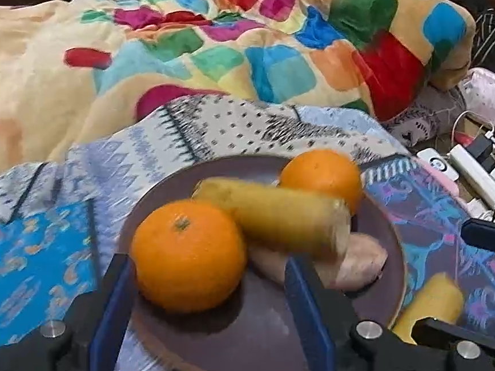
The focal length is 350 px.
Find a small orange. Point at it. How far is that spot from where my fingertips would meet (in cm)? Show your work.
Where the fingertips would meet: pixel (211, 264), depth ≈ 13.1 cm
Small orange: pixel (326, 172), depth ≈ 23.0 cm
Forward = object depth − fingertip depth = 23.0 − 13.1 = 9.9 cm
Right of the fingertips ≈ 7.8 cm
Down from the fingertips ≈ -3.5 cm
Straight-line distance = √(forward² + right² + down²) = √(9.9² + 7.8² + (-3.5)²) = 13.1 cm
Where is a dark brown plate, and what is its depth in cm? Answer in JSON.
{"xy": [244, 344], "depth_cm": 18.6}
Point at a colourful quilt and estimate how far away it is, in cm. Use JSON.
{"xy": [0, 89], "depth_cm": 46.2}
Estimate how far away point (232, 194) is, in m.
0.221
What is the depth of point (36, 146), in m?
0.420
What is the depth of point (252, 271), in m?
0.226
